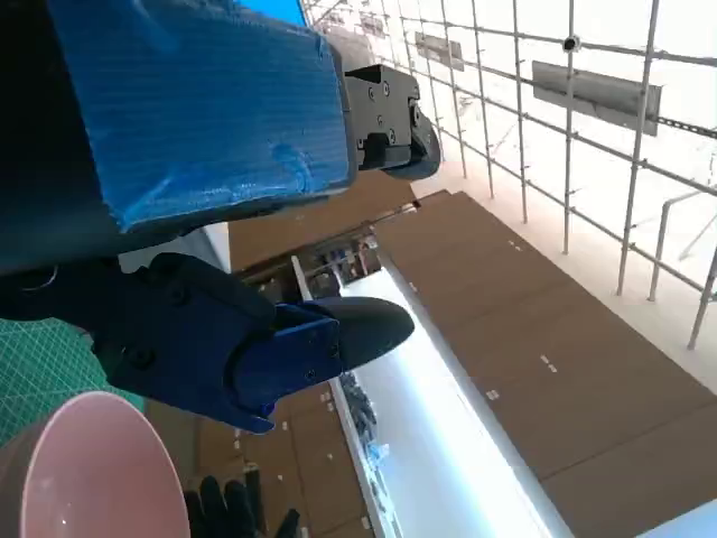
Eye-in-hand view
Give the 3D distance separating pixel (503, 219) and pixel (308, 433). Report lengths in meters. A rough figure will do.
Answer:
2.4
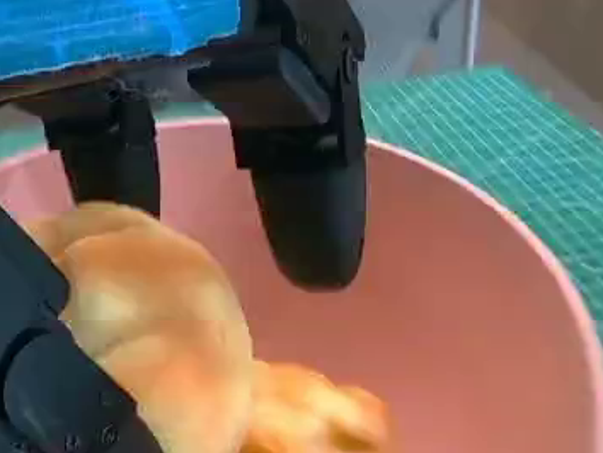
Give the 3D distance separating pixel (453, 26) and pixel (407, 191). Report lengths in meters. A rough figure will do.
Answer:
0.8
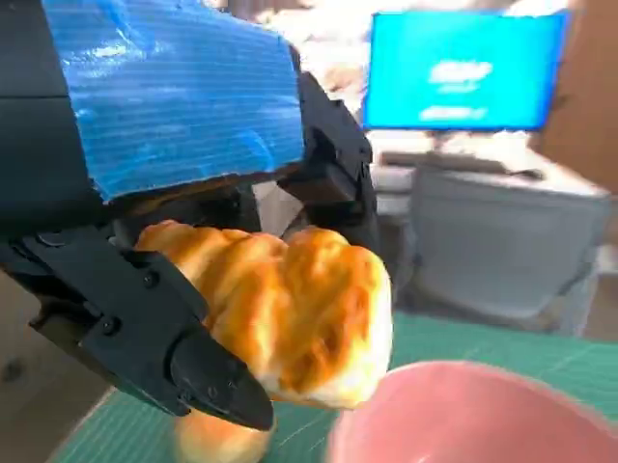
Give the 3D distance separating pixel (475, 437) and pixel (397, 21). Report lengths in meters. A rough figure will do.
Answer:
1.1
